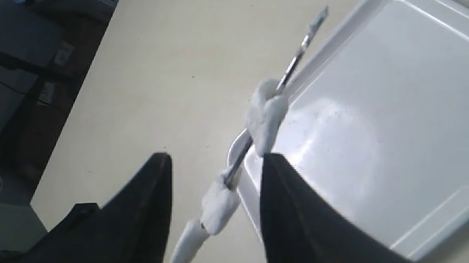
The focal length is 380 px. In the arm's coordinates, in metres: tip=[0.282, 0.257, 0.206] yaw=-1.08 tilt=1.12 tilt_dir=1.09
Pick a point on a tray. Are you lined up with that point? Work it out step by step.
Tray: pixel (374, 131)
Spot straight below the gripper: (467, 235)
Error right in the picture: about -0.047 m
Error up in the picture: about 0.083 m
Picture right, in the arm's axes = (cos(yaw), sin(yaw)) = (cos(-1.08), sin(-1.08)) = (0.471, -0.882)
Picture up, in the arm's axes = (-sin(yaw), cos(yaw)) = (0.882, 0.471)
Move = error right * picture right + error up * picture up = -0.047 * (0.471, -0.882) + 0.083 * (0.882, 0.471) = (0.051, 0.081) m
Goal = tip + move = (0.282, 0.257) + (0.051, 0.081) = (0.333, 0.338) m
Length of the move = sqrt(0.051^2 + 0.081^2) = 0.096 m
Lined up (within 0.02 m)? 0.096 >= 0.02, so no
